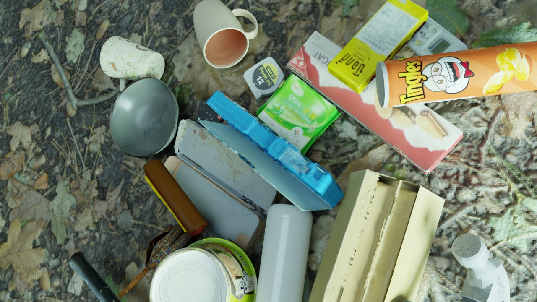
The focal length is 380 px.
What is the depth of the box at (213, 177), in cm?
64.6
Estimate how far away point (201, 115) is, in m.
0.698
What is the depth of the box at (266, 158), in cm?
58.0
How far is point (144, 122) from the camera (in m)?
0.688
